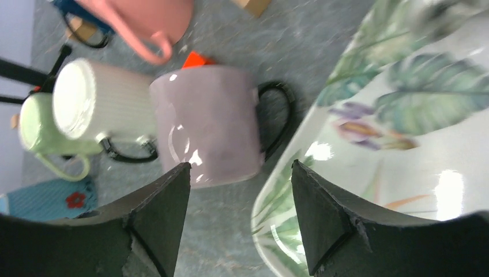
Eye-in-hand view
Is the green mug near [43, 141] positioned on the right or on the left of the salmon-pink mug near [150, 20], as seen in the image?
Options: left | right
left
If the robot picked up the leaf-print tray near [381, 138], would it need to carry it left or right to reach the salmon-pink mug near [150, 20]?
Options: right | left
left
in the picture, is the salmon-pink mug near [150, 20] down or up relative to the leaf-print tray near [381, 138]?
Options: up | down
up
